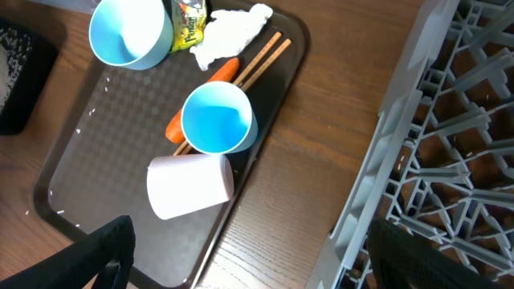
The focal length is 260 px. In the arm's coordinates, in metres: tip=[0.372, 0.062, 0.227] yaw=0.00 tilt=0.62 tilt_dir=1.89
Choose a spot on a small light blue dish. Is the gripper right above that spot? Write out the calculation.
Small light blue dish: at (131, 27)
Spot straight below the gripper: (296, 199)
Error right in the picture ≈ -0.240 m
Error up in the picture ≈ 0.251 m
Picture right, in the arm's axes = (cos(yaw), sin(yaw)) = (cos(0.00), sin(0.00)) = (1.000, 0.000)
Picture up, in the arm's axes = (-sin(yaw), cos(yaw)) = (0.000, 1.000)
Move = error right · picture right + error up · picture up = -0.240 · (1.000, 0.000) + 0.251 · (0.000, 1.000) = (-0.240, 0.251) m
New position = tip + move = (0.372, 0.062) + (-0.240, 0.251) = (0.132, 0.313) m
Length of the move = √((-0.240)² + 0.251²) = 0.347 m
Lined up (within 0.02 m)? 0.347 ≥ 0.02, so no
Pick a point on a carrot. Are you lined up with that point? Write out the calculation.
Carrot: at (223, 75)
Spot straight below the gripper: (296, 199)
Error right in the picture ≈ -0.089 m
Error up in the picture ≈ 0.158 m
Picture right, in the arm's axes = (cos(yaw), sin(yaw)) = (cos(0.00), sin(0.00)) = (1.000, 0.000)
Picture up, in the arm's axes = (-sin(yaw), cos(yaw)) = (0.000, 1.000)
Move = error right · picture right + error up · picture up = -0.089 · (1.000, 0.000) + 0.158 · (0.000, 1.000) = (-0.089, 0.158) m
New position = tip + move = (0.372, 0.062) + (-0.089, 0.158) = (0.283, 0.220) m
Length of the move = √((-0.089)² + 0.158²) = 0.181 m
Lined up (within 0.02 m)? 0.181 ≥ 0.02, so no
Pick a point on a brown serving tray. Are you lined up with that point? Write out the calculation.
Brown serving tray: at (111, 140)
Spot straight below the gripper: (296, 199)
Error right in the picture ≈ -0.272 m
Error up in the picture ≈ 0.082 m
Picture right, in the arm's axes = (cos(yaw), sin(yaw)) = (cos(0.00), sin(0.00)) = (1.000, 0.000)
Picture up, in the arm's axes = (-sin(yaw), cos(yaw)) = (0.000, 1.000)
Move = error right · picture right + error up · picture up = -0.272 · (1.000, 0.000) + 0.082 · (0.000, 1.000) = (-0.272, 0.082) m
New position = tip + move = (0.372, 0.062) + (-0.272, 0.082) = (0.100, 0.144) m
Length of the move = √((-0.272)² + 0.082²) = 0.284 m
Lined up (within 0.02 m)? 0.284 ≥ 0.02, so no
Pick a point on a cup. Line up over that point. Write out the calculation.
Cup: at (189, 179)
Spot straight below the gripper: (296, 199)
Error right in the picture ≈ -0.111 m
Error up in the picture ≈ 0.024 m
Picture right, in the arm's axes = (cos(yaw), sin(yaw)) = (cos(0.00), sin(0.00)) = (1.000, 0.000)
Picture up, in the arm's axes = (-sin(yaw), cos(yaw)) = (0.000, 1.000)
Move = error right · picture right + error up · picture up = -0.111 · (1.000, 0.000) + 0.024 · (0.000, 1.000) = (-0.111, 0.024) m
New position = tip + move = (0.372, 0.062) + (-0.111, 0.024) = (0.261, 0.086) m
Length of the move = √((-0.111)² + 0.024²) = 0.114 m
Already lined up (within 0.02 m)? 0.114 ≥ 0.02, so no
